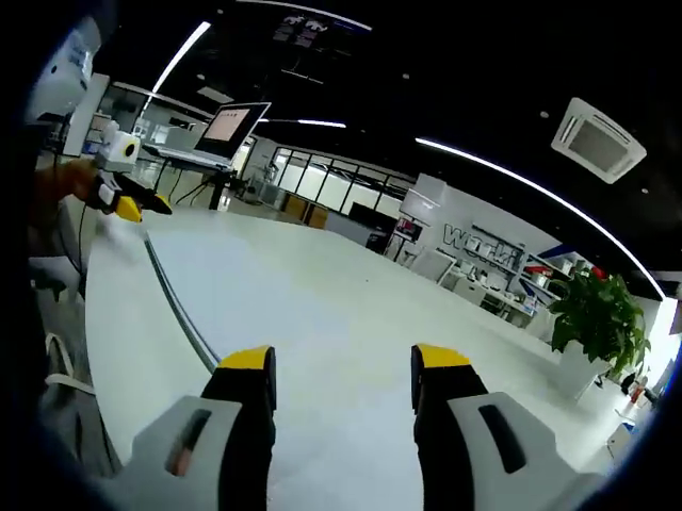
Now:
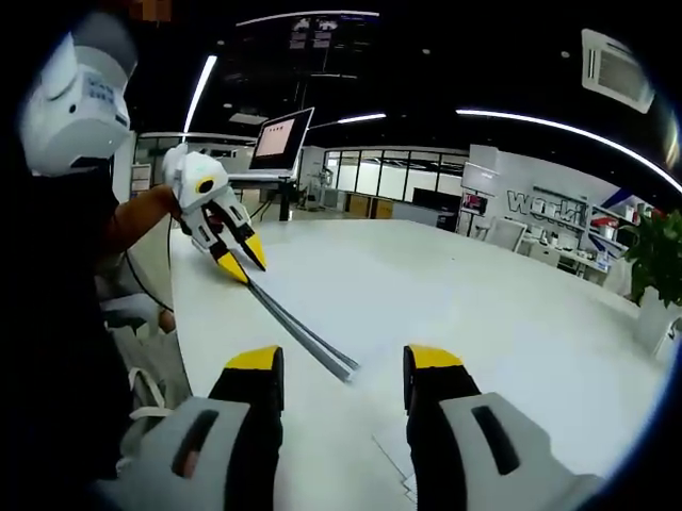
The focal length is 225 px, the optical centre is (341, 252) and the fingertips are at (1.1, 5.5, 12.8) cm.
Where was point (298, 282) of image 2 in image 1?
[202, 275]
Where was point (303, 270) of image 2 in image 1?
[211, 265]
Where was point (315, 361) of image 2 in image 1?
[197, 358]
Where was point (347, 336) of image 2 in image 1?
[231, 340]
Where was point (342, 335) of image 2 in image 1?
[226, 338]
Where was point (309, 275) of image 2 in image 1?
[216, 271]
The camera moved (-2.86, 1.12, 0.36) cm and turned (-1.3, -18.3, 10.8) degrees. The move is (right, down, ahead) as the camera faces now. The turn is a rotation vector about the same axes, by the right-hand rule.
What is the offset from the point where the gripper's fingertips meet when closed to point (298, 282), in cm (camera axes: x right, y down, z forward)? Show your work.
Match in image 1: (202, 275)
Lens distortion: too large to triangulate
Depth ≈ 27.8 cm
Right of the camera ≈ -5.5 cm
Down from the camera ≈ 3.8 cm
From the fingertips = (right, down, depth) - fingertips = (-5.5, 3.8, 27.8) - (1.1, 5.5, 12.8) = (-6.6, -1.7, 15.0) cm
Between the fingers? no
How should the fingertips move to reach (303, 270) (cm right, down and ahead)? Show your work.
Match in image 1: (211, 265)
Lens distortion: too large to triangulate
Depth ≈ 32.0 cm
Right of the camera ≈ -5.6 cm
Down from the camera ≈ 2.7 cm
From the fingertips = (right, down, depth) - fingertips = (-5.6, 2.7, 32.0) - (1.1, 5.5, 12.8) = (-6.7, -2.8, 19.2) cm
Between the fingers? no
